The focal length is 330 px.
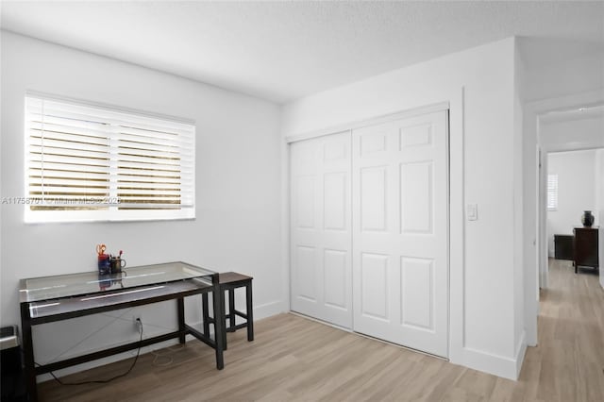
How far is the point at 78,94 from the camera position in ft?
9.00

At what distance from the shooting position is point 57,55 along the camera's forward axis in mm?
2643

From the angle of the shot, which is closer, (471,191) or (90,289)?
(90,289)

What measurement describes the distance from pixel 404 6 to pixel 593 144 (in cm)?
417

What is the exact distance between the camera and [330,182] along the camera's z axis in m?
3.80

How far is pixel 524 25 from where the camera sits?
2365 mm

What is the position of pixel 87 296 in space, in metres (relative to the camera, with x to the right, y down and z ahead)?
(-1.42, 0.63, 2.21)

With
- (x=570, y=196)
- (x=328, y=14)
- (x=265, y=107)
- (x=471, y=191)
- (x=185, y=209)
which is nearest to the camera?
(x=328, y=14)

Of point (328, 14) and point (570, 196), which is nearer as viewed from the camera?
point (328, 14)

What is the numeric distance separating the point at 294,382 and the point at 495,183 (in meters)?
2.18

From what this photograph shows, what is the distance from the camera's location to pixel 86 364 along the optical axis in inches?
107

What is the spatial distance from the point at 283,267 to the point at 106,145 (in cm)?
238

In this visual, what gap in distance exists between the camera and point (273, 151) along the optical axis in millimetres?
4195

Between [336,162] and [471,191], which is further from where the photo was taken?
[336,162]

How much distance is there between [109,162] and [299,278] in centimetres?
243

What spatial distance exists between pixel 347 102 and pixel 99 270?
2808 millimetres

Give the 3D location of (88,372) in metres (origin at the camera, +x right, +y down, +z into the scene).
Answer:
(-1.72, 1.38, 2.70)

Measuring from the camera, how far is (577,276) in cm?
610

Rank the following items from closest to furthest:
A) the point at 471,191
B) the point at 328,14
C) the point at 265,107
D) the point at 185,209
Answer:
the point at 328,14, the point at 471,191, the point at 185,209, the point at 265,107

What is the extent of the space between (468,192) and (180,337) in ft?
9.62

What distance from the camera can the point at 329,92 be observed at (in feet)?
12.3

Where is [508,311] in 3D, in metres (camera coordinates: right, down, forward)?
(1.57, 0.84, 2.55)

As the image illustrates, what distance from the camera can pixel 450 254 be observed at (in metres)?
2.85
